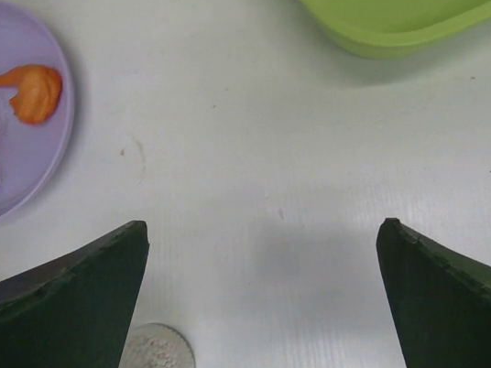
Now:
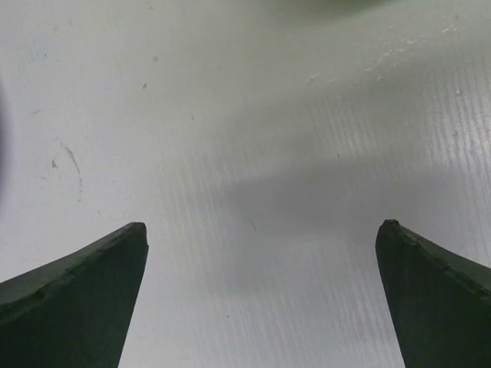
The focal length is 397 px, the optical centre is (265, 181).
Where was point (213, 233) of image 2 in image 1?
[248, 218]
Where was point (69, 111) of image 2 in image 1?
[146, 115]
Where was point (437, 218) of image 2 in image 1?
[408, 221]
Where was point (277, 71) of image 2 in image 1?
[313, 112]
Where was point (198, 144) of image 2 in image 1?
[248, 152]
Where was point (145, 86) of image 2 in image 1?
[214, 107]
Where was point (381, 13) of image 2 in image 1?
[385, 88]
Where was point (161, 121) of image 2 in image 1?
[222, 133]
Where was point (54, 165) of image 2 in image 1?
[123, 153]
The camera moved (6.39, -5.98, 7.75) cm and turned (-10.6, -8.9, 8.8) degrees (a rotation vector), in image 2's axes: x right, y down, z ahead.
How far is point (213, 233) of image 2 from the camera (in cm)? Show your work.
Match in image 1: (248, 218)
Lens distortion: small
Without the rotation = (248, 218) rotated by (10.6, 8.9, -8.8) degrees = (310, 142)
Shift in x = 310 - 213 = 97 px
Pixels from centre = 310 - 265 = 45 px
Depth = (focal length × move right - pixels from centre × move ahead) / shift = (397 × 6.39 - 45 × 7.75) / 97 = (2536.83 - 348.75) / 97 = 2188.08 / 97 = 22.6 cm
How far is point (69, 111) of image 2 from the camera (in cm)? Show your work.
Match in image 1: (146, 115)
Lens distortion: small
Without the rotation = (146, 115) rotated by (10.6, 8.9, -8.8) degrees = (193, 55)
Shift in x = 193 - 69 = 124 px
Pixels from centre = 193 - 265 = -72 px
Depth = (focal length × move right - pixels from centre × move ahead) / shift = (397 × 6.39 - (-72) × 7.75) / 124 = (2536.83 - (-558)) / 124 = 3094.83 / 124 = 25.0 cm
